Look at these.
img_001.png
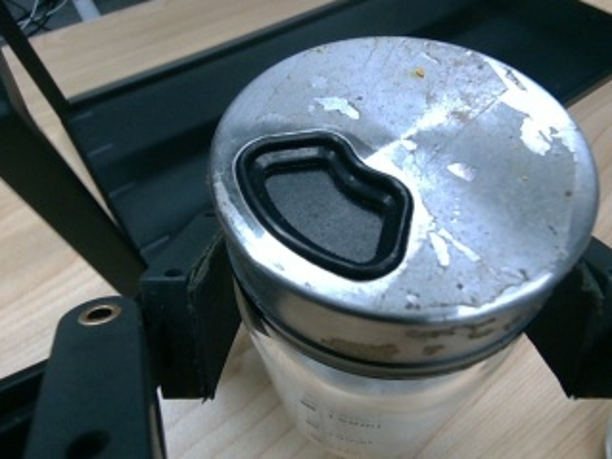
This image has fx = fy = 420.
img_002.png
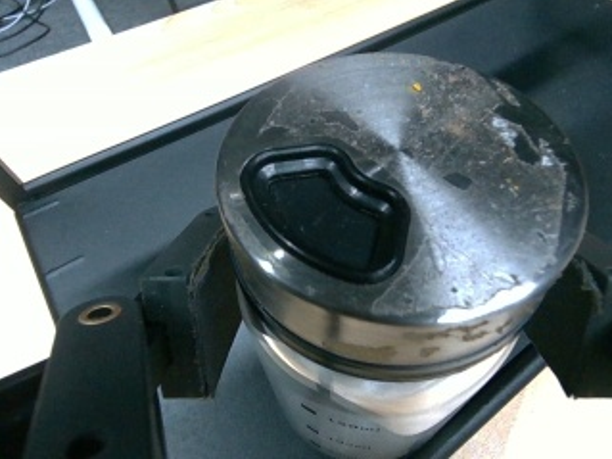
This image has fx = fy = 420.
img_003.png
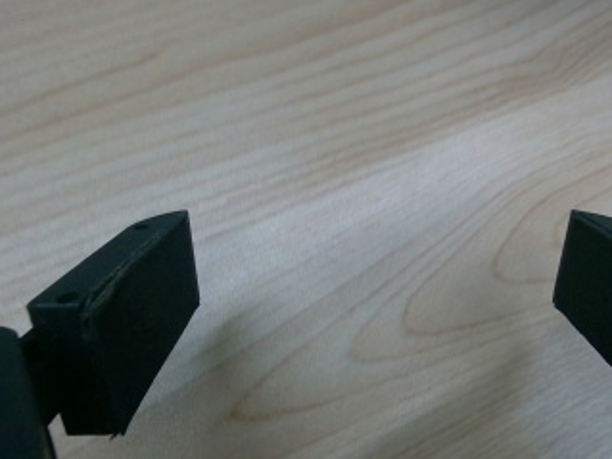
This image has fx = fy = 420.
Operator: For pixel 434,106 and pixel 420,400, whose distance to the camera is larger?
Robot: Pixel 434,106
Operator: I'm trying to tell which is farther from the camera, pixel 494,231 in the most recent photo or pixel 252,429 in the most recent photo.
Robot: Pixel 494,231 in the most recent photo
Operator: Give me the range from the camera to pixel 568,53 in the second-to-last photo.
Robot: 24.9 centimeters
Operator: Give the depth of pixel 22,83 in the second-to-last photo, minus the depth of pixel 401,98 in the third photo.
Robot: 11.7 centimeters
